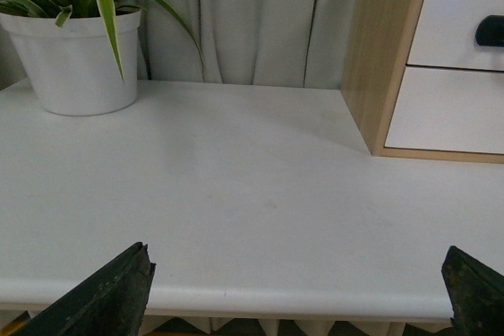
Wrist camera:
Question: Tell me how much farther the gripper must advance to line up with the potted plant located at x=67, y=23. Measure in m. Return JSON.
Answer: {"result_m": 0.382}

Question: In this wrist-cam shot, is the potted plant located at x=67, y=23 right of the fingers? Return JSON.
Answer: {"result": false}

